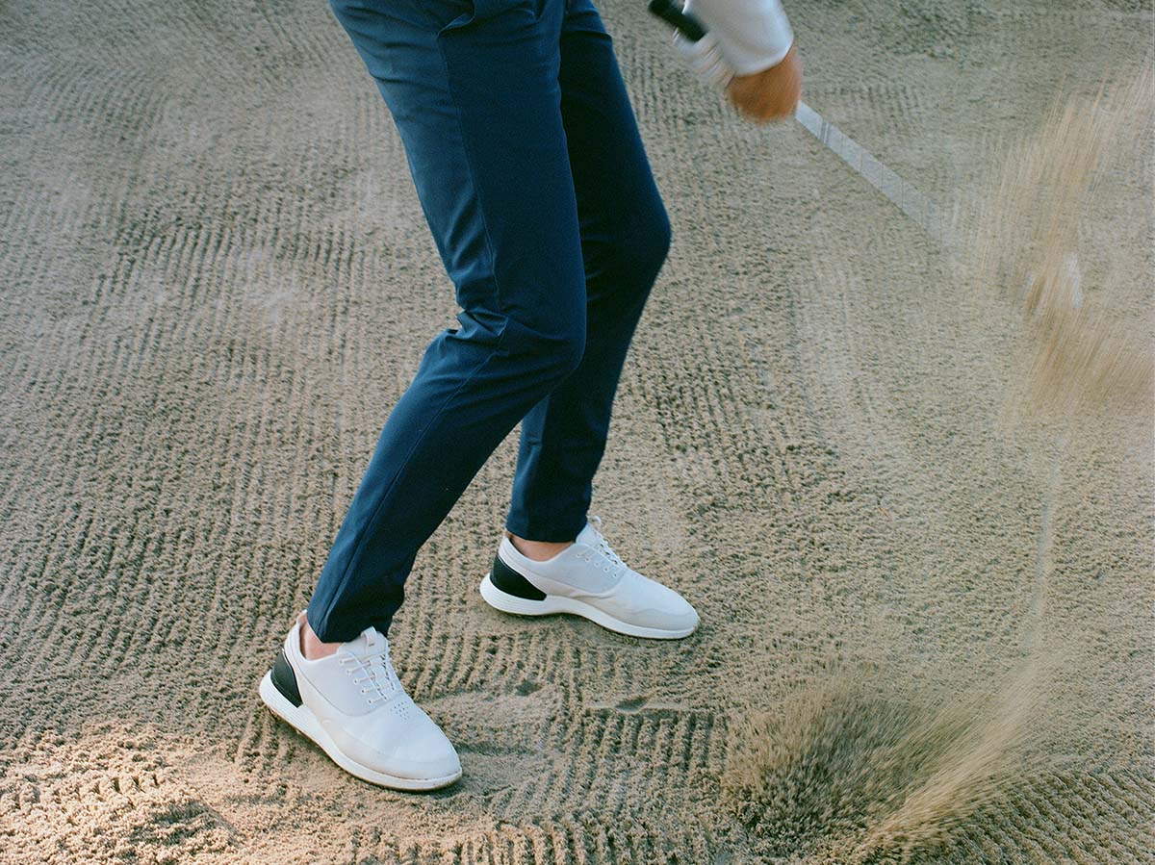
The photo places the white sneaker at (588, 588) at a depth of 2.17m.
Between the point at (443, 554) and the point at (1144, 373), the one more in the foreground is the point at (443, 554).
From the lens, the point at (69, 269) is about 2.79m away.
